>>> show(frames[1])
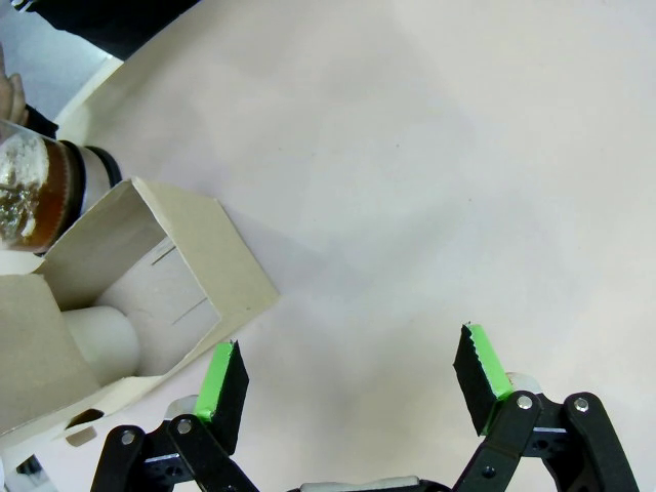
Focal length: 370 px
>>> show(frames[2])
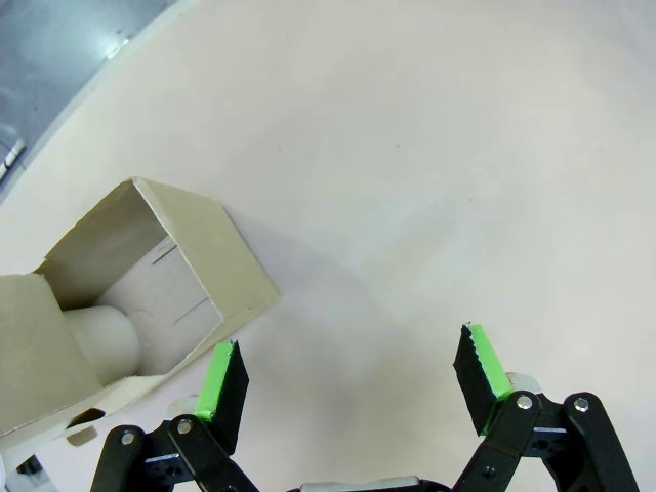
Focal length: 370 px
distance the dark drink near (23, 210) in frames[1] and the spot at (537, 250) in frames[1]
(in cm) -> 33.8
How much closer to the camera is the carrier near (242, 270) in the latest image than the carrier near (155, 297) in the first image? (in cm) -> 4.5
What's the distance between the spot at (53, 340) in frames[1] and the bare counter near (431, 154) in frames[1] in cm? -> 25.3
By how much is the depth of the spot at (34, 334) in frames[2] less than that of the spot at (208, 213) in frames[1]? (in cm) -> 7.7
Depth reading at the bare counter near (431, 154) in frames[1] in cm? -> 23.5
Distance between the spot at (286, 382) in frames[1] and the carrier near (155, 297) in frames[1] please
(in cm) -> 11.7
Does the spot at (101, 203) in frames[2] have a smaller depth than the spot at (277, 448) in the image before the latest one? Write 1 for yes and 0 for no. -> 1
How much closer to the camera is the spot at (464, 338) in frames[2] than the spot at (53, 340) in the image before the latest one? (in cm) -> 3.3
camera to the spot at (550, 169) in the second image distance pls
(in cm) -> 22.1
